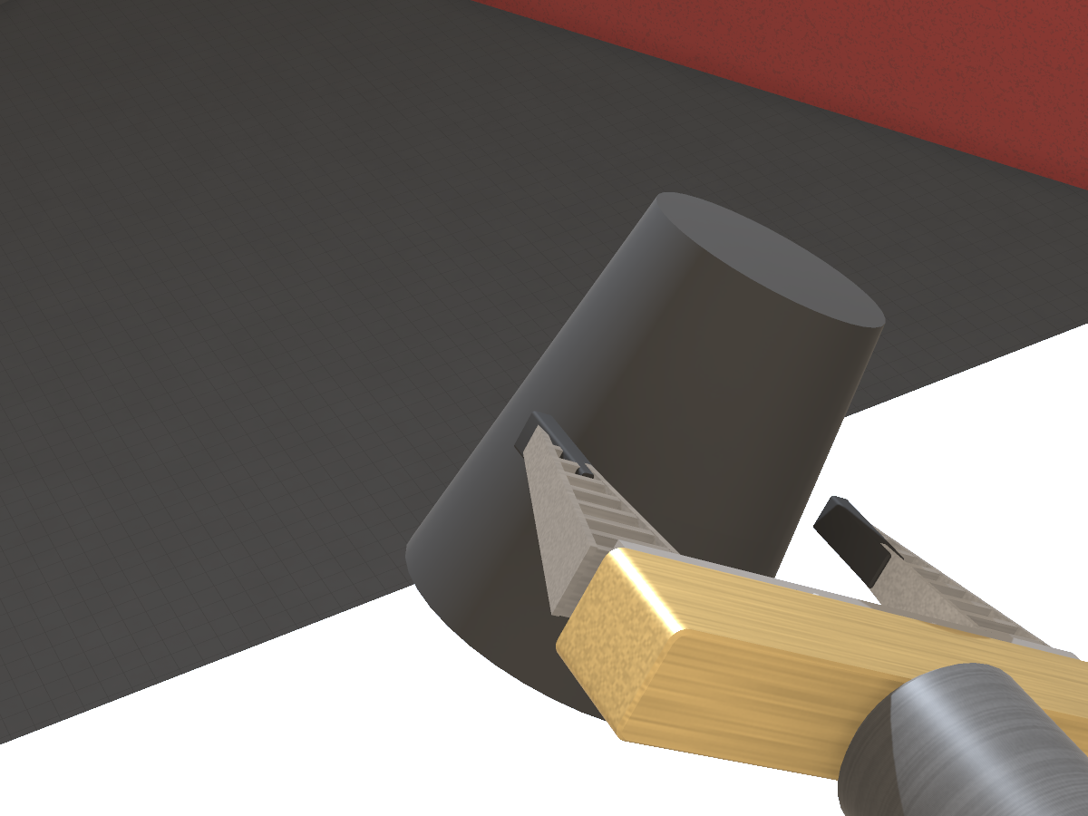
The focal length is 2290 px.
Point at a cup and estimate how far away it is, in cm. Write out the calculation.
Position in the image: (666, 414)
Endpoints: (531, 370), (784, 552)
Span in the image = √((784 − 531)² + (552 − 370)²) = 312 px
True span ≈ 7.1 cm
Depth = focal length × true span / span in the image = 2290 × 7.1 / 312 = 52.1 cm
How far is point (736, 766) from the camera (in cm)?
84.0
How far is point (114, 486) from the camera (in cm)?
236.0
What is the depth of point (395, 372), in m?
2.488
